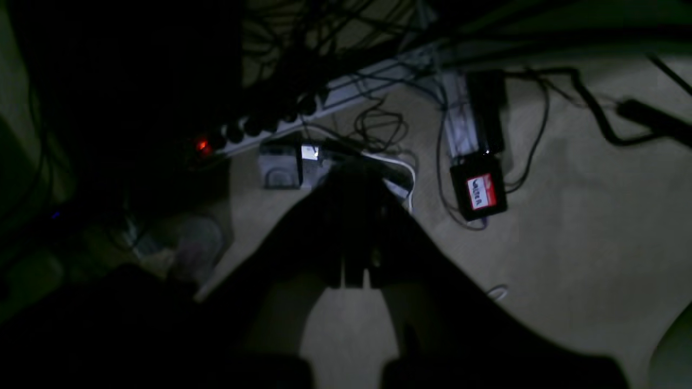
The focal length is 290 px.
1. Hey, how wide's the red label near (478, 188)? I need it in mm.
In reality, the red label near (478, 188) is 54 millimetres wide.
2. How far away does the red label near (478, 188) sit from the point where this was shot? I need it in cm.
The z-distance from the camera to the red label near (478, 188) is 63.0 centimetres.
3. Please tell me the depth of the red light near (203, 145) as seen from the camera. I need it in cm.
The red light near (203, 145) appears at a camera distance of 61.0 centimetres.
